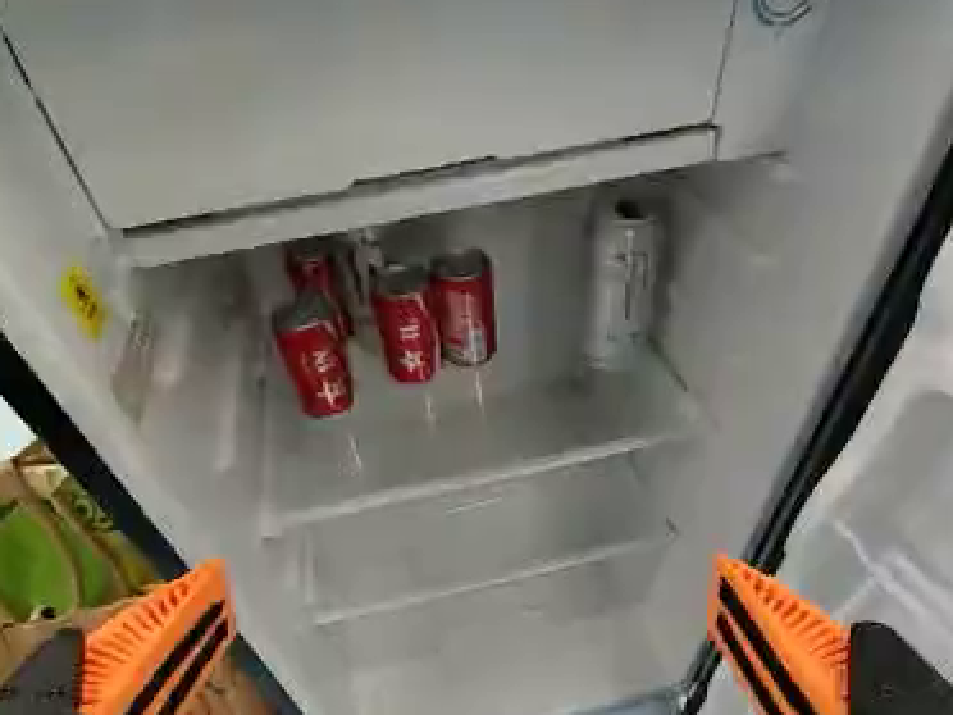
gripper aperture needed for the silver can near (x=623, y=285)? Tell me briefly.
5.3 cm wide.
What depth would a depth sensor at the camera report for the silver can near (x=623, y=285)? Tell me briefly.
Around 51.6 cm.
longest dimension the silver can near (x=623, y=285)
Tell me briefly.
close to 14.6 cm
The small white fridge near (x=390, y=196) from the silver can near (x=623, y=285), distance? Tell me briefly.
Straight line: 24.9 cm.
